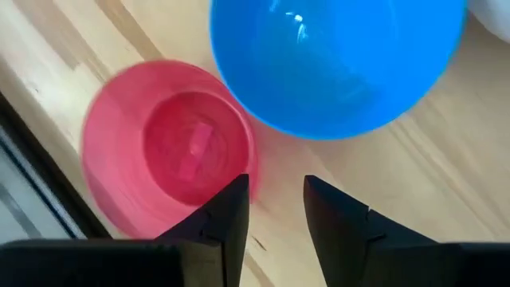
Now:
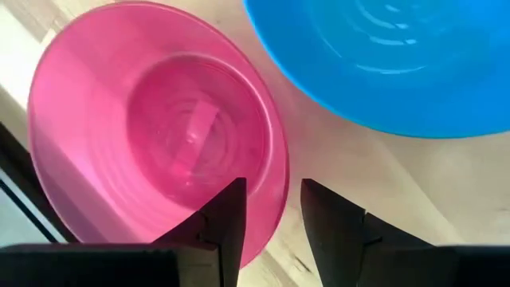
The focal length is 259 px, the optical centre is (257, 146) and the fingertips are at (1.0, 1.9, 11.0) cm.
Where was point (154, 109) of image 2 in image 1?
[164, 131]
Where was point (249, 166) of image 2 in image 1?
[235, 169]
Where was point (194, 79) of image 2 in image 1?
[194, 107]
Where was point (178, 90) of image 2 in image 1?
[182, 116]
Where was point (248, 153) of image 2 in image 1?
[234, 159]
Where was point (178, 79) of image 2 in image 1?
[183, 108]
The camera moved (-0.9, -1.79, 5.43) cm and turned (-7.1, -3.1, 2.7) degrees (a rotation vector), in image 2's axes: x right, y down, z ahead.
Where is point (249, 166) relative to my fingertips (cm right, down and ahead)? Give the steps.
Same point in image 1: (235, 169)
Lens distortion: small
Without the rotation = (235, 169) rotated by (7.1, 3.1, -2.7) degrees = (249, 137)
Shift in y = 137 − 166 = -29 px
Pixels from centre = 137 − 146 = -9 px
Depth = (focal length × move down − pixels from centre × move ahead) ÷ shift = (259 × (-1.79) − (-9) × 5.43) ÷ (-29) = (-463.61 − (-48.87)) ÷ (-29) = -414.74 ÷ (-29) = 14.3 cm
Right of the camera = (x − centre x) × depth ÷ focal length = (249 − 257) × 14.3 ÷ 259 = -0.4 cm
Down from the camera = (y − centre y) × depth ÷ focal length = (166 − 146) × 14.3 ÷ 259 = 1.1 cm
Offset = (right, down, depth) − fingertips = (-0.4, 1.1, 14.3) − (1.0, 1.9, 11.0) = (-1.4, -0.8, 3.3) cm
Between the fingers? no
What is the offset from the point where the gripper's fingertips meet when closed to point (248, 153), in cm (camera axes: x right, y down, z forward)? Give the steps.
Same point in image 1: (234, 159)
Lens distortion: small
Without the rotation = (234, 159) rotated by (7.1, 3.1, -2.7) degrees = (248, 128)
Shift in y = 128 − 153 = -25 px
Pixels from centre = 128 − 146 = -18 px
Depth = (focal length × move down − pixels from centre × move ahead) ÷ shift = (259 × (-1.79) − (-18) × 5.43) ÷ (-25) = (-463.61 − (-97.74)) ÷ (-25) = -365.87 ÷ (-25) = 14.6 cm
Right of the camera = (x − centre x) × depth ÷ focal length = (248 − 257) × 14.6 ÷ 259 = -0.5 cm
Down from the camera = (y − centre y) × depth ÷ focal length = (153 − 146) × 14.6 ÷ 259 = 0.4 cm
Offset = (right, down, depth) − fingertips = (-0.5, 0.4, 14.6) − (1.0, 1.9, 11.0) = (-1.5, -1.5, 3.6) cm
Between the fingers? no
